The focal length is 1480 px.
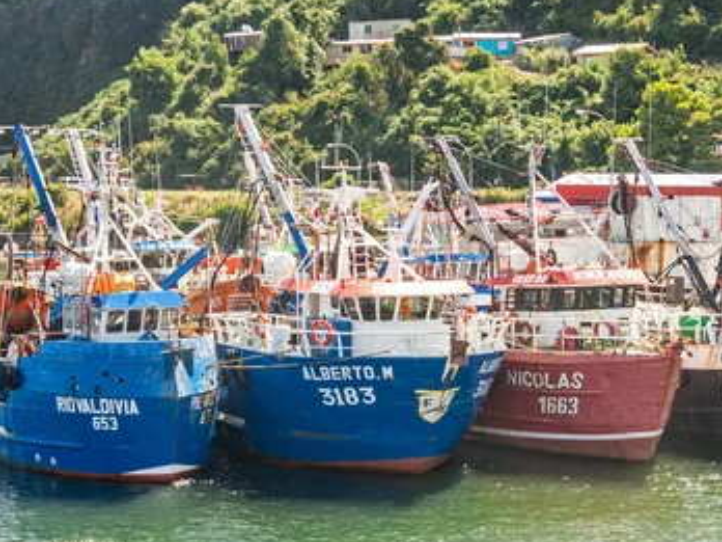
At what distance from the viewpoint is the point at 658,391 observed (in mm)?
42520

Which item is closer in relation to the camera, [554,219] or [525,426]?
[525,426]

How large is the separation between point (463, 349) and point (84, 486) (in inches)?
451

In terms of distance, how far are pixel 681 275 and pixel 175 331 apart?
24.7 m

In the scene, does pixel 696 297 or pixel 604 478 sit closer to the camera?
pixel 604 478

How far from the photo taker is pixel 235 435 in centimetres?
4618

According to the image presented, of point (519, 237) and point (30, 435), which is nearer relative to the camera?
point (30, 435)

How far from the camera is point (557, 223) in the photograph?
2332 inches

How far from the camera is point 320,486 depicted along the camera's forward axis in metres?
42.1

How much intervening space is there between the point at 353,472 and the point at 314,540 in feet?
19.1

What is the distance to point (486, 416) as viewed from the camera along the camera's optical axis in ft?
151

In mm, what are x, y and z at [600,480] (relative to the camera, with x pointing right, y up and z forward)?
(6874, -6019, 42281)

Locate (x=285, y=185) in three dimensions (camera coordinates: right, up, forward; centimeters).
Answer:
(-301, 339, 5914)

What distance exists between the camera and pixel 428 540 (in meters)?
37.2

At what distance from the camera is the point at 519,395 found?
4486 cm

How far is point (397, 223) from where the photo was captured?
51.2m

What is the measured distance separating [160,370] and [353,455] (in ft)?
19.9

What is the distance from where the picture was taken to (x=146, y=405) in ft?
135

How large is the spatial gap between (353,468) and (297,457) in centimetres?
180

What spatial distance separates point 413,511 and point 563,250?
2120 cm

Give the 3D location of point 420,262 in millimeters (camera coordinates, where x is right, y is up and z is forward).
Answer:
(2005, 280, 50136)
